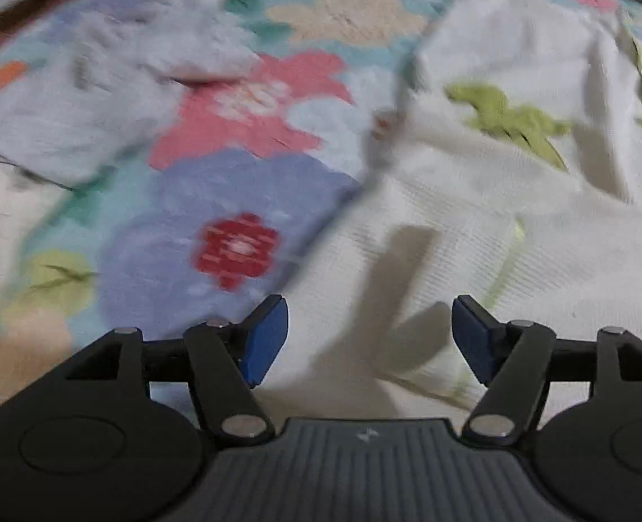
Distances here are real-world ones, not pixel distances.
The distance from the spot at pixel <543, 165> to the spot at pixel <392, 150> is 0.096 m.
Measured from the camera, the spot at pixel <7, 276> is 0.197 m away.
Seen from the camera, the spot at pixel <595, 65> lies at a depth of 0.323 m.
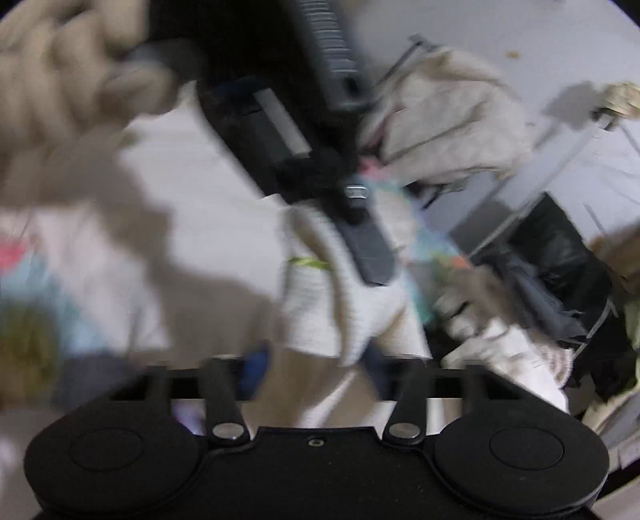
The distance from the spot at pixel <481, 52> to the spot at pixel <163, 306> is 1.674 m.
Measured from the camera, the spot at pixel <481, 52> is 0.978 m away.
Seen from the camera, the spot at pixel <131, 213> lies at a depth of 0.219 m.
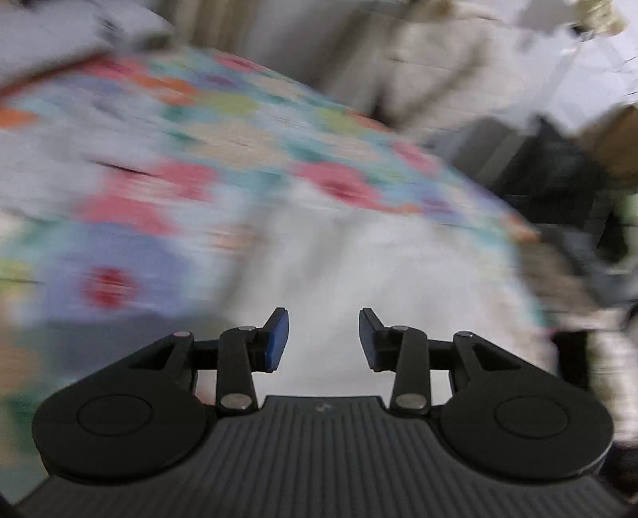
The distance from the spot at pixel <243, 388> to the spot at pixel <241, 112> is 0.578 m.
Measured from the camera, the spot at pixel <459, 13> is 0.632 m away.
Seen from the camera, the spot at pixel <508, 154> lies at a depth of 1.065 m.
